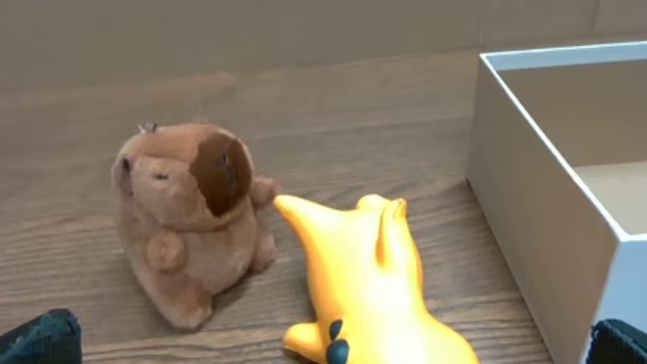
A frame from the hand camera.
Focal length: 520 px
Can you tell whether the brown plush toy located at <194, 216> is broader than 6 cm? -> Yes
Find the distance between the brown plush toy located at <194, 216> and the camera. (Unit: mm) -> 262 mm
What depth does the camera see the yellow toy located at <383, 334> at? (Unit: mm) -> 212 mm
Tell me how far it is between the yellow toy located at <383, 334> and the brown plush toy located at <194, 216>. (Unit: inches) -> 4.4 in
